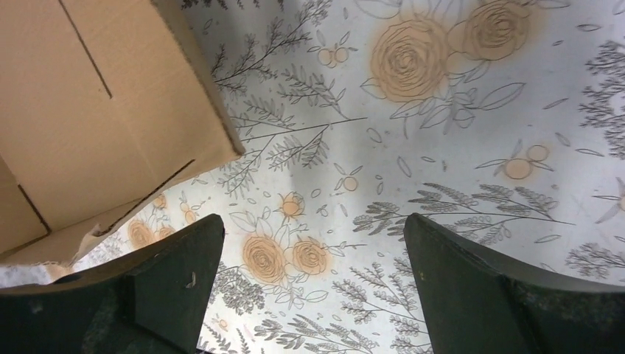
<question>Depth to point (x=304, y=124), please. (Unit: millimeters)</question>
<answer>203 mm</answer>
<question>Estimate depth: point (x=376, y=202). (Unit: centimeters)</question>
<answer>19.4 cm</answer>
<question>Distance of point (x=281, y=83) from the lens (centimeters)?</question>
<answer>20.3 cm</answer>
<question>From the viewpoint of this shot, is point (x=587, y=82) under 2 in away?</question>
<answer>no</answer>
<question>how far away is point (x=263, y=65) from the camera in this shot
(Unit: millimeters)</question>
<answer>205 mm</answer>
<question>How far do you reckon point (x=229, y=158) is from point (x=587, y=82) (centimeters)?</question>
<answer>17.0 cm</answer>
